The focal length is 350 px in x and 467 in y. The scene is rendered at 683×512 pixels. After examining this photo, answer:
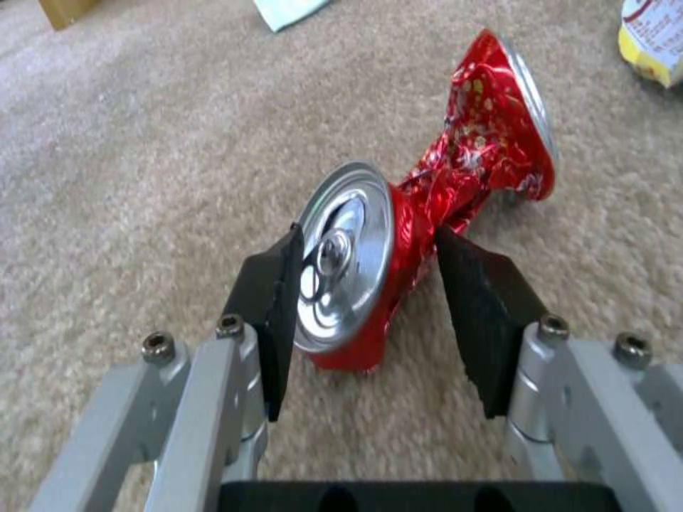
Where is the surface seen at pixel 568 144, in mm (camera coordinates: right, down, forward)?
(113, -43, 173)

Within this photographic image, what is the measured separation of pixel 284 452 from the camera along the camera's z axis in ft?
0.378

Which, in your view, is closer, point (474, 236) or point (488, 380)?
point (488, 380)

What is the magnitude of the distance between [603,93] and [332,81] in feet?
0.564

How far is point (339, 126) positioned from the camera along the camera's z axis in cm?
22.3

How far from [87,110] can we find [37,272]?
0.657ft

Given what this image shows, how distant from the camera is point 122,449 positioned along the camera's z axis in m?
0.059

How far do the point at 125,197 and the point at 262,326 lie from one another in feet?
0.662

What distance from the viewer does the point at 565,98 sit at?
0.193 m

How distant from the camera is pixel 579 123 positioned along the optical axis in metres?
0.179

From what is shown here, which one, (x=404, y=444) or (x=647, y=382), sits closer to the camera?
(x=647, y=382)

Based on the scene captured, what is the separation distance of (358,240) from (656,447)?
8.5cm

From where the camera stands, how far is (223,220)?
194 millimetres

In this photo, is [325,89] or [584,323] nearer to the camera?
[584,323]

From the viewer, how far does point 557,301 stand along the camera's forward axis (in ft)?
0.416

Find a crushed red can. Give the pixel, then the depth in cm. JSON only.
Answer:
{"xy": [427, 235], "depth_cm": 12.7}

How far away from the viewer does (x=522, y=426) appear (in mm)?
80

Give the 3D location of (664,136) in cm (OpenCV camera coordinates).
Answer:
(15.1, -4.2, 16.2)
